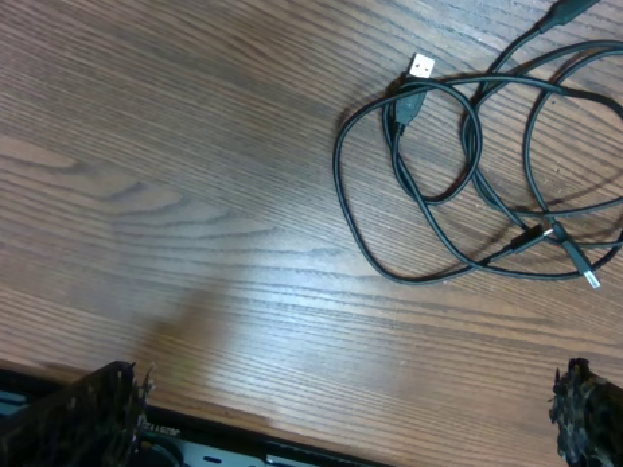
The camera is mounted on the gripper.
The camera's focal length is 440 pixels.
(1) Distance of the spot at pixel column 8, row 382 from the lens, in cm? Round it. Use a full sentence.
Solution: The spot at pixel column 8, row 382 sits 37 cm from the camera.
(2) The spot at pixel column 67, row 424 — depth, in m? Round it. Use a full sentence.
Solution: The spot at pixel column 67, row 424 lies at roughly 0.08 m from the camera.
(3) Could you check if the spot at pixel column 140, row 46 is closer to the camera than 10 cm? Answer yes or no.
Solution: no
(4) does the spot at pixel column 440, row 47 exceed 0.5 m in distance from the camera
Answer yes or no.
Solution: no
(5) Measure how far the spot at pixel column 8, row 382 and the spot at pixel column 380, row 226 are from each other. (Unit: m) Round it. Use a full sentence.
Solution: The spot at pixel column 8, row 382 and the spot at pixel column 380, row 226 sit about 0.32 m from each other.
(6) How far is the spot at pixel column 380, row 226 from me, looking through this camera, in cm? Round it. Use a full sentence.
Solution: Relative to the camera, the spot at pixel column 380, row 226 sits at a depth of 30 cm.
